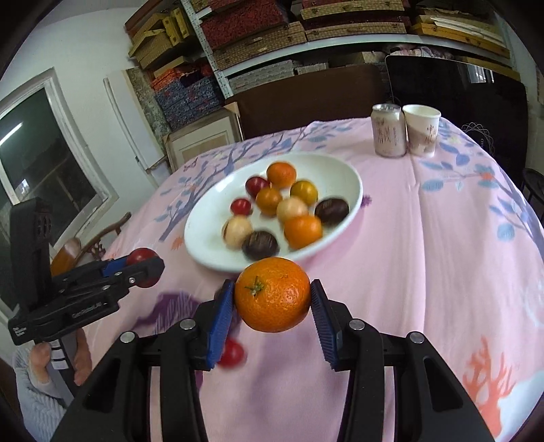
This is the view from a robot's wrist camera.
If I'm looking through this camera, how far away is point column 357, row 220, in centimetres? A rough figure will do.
In camera coordinates, point column 357, row 220 has a depth of 24cm.

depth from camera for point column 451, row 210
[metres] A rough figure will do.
Looking through the camera, point column 451, row 210 is about 0.19m away.

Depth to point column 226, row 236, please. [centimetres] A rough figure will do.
Along the camera's viewing axis, point column 226, row 236 is 25cm out.

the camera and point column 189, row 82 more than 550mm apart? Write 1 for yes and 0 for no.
1

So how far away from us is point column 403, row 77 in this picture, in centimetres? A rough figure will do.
The depth of point column 403, row 77 is 62cm.

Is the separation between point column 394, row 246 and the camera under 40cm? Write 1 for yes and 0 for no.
1

